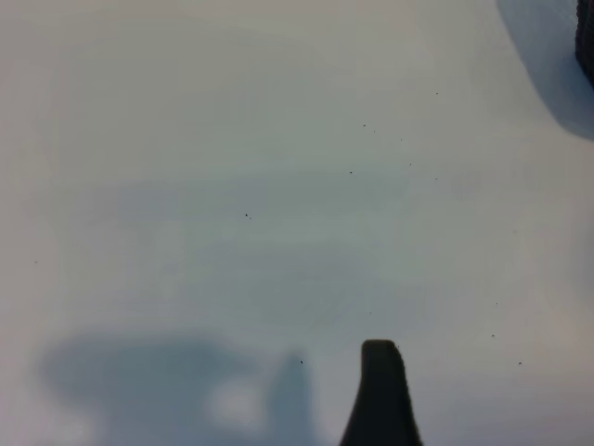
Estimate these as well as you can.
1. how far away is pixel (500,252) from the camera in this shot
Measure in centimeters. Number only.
31.0
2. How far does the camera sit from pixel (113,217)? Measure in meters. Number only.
0.319
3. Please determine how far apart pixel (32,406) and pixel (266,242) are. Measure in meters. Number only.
0.158
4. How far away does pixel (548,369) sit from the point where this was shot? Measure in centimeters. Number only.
27.4
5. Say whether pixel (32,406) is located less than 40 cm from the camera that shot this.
Yes
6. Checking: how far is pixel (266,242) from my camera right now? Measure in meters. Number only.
0.311
